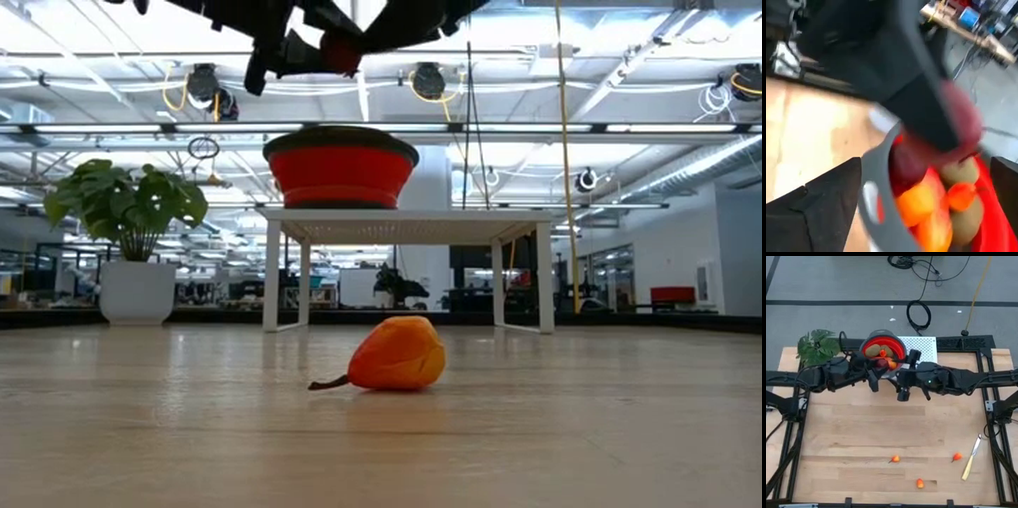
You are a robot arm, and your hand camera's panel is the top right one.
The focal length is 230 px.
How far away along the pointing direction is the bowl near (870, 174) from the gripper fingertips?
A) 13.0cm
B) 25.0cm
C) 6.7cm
C) 6.7cm
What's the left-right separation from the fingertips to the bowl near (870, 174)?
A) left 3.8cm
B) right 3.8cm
A) left 3.8cm
